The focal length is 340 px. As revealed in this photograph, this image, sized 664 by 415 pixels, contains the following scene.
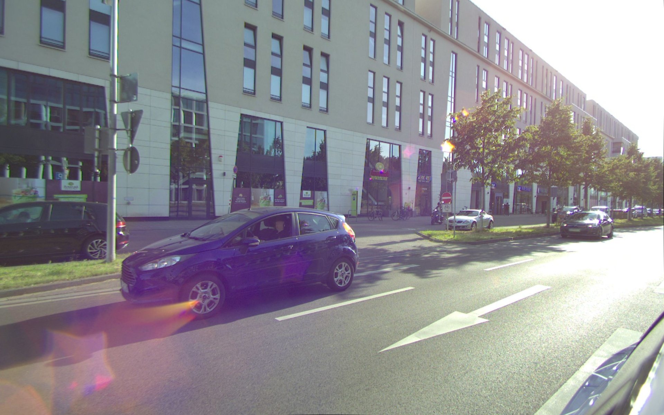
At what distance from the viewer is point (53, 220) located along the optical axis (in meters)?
8.07

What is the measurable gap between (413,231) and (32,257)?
16.8 metres

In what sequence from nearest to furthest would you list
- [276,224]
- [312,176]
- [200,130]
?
[276,224], [200,130], [312,176]

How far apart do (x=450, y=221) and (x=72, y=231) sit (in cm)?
1861

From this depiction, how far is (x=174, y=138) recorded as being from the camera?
2060 cm

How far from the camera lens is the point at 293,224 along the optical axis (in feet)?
19.8

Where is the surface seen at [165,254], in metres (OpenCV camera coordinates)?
(-2.26, 0.68, 4.78)

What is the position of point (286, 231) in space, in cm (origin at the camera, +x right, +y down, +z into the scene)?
(-72, 48, 608)

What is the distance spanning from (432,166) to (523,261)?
2890cm

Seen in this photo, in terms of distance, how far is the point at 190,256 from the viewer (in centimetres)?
472

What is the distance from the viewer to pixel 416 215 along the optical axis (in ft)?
113

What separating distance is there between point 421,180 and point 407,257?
1076 inches

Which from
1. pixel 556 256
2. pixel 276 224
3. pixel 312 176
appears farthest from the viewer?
pixel 312 176

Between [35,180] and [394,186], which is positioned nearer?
[35,180]

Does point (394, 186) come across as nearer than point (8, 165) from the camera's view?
No

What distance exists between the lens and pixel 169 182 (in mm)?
20166

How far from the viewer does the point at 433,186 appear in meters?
37.6

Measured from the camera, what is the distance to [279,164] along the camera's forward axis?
82.3 ft

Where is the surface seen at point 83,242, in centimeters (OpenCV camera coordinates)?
(-603, 93, 847)

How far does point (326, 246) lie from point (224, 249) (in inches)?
70.7

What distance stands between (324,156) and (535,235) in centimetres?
1557

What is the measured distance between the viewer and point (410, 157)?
1369 inches

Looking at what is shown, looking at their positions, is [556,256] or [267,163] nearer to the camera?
[556,256]
